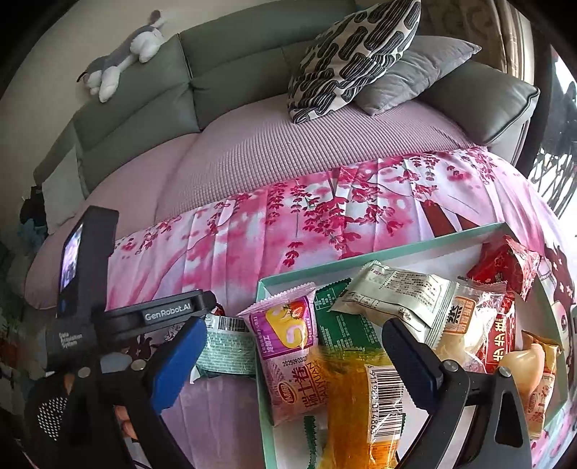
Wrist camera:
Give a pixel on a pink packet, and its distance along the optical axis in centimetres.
(292, 356), 14cm
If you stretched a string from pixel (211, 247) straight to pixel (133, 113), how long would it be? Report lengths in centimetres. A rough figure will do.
Taking depth into account, pixel (211, 247) and pixel (133, 113) are 95cm apart.
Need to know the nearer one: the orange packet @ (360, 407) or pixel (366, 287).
Looking at the orange packet @ (360, 407) and pixel (366, 287), the camera sits closer to the orange packet @ (360, 407).
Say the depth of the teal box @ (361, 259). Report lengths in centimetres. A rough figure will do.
The teal box @ (361, 259) lies at roughly 19cm from the camera.
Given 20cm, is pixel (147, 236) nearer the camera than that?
Nope
